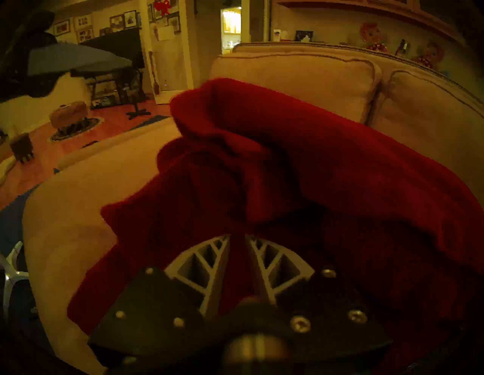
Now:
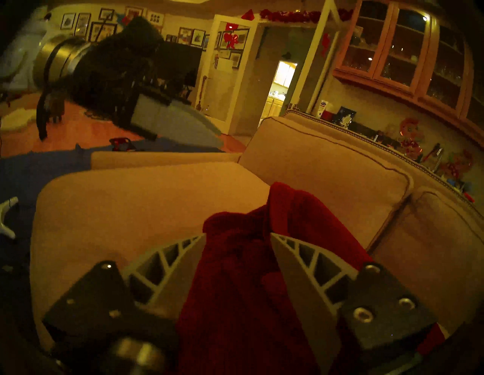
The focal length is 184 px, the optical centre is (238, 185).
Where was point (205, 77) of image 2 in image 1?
[151, 53]
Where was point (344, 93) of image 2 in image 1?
[294, 17]
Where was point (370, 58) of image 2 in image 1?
out of view
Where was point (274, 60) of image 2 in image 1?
[215, 10]
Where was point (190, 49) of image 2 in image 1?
[126, 32]
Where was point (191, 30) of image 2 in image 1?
[122, 15]
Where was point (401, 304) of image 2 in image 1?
on the gripper
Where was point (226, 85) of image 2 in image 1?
[174, 53]
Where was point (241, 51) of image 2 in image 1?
[177, 13]
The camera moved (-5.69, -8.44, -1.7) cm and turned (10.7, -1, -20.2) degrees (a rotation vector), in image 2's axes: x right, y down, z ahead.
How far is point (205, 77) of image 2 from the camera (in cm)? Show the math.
Match in image 1: (151, 53)
Lens distortion: too large to triangulate
Estimated depth ~ 335.1 cm
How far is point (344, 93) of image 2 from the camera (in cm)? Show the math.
Match in image 1: (294, 17)
Lens distortion: too large to triangulate
Estimated depth ~ 194.6 cm
